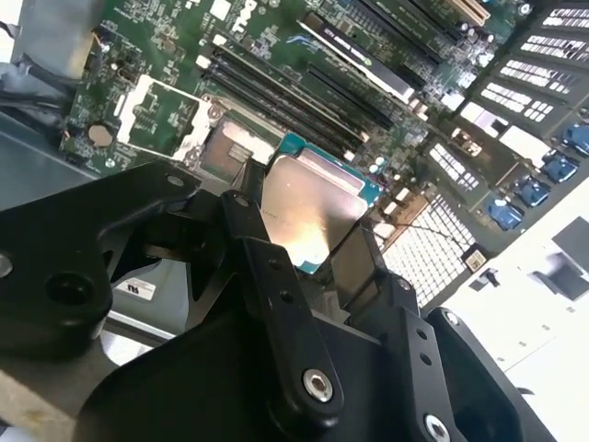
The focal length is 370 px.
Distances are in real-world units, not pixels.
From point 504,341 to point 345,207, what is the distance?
0.503 metres

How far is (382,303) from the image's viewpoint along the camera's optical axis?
108 millimetres

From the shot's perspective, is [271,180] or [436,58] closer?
[271,180]

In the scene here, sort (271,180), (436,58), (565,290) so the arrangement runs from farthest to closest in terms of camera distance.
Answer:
(565,290) → (436,58) → (271,180)

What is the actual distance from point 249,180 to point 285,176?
0.014 m

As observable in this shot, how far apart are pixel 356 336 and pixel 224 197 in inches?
2.23

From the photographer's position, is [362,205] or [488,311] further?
[488,311]

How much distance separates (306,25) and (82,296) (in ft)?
0.704

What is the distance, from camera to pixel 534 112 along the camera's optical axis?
0.788ft

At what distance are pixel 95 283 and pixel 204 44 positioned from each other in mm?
261

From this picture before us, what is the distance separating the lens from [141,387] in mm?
57

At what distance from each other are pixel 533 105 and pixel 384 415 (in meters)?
0.253

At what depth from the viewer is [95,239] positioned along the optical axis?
73 mm

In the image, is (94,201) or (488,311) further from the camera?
(488,311)

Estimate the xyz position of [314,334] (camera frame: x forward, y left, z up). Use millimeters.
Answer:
(72, -4, -23)

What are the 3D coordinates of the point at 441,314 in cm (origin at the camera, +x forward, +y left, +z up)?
(11.1, -4.5, -2.9)

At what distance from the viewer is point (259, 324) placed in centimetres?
7.2

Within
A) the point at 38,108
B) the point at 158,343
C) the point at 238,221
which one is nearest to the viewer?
the point at 238,221

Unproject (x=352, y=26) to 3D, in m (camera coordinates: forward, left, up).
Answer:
(0.286, -0.047, 0.153)

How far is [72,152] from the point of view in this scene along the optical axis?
1.108 feet

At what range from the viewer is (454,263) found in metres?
0.260

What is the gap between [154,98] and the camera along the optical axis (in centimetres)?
31.3

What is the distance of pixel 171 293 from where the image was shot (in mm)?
290
